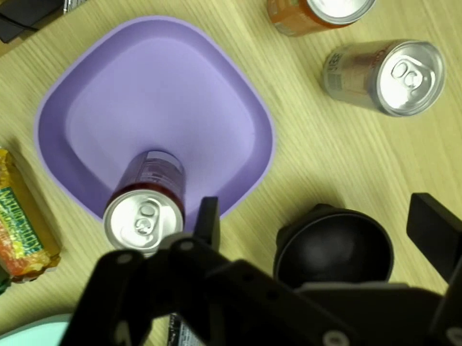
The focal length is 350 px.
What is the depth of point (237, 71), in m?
0.30
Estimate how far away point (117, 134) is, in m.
0.33
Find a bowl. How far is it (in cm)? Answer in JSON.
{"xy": [339, 247], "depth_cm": 38.6}
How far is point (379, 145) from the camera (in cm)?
37.9
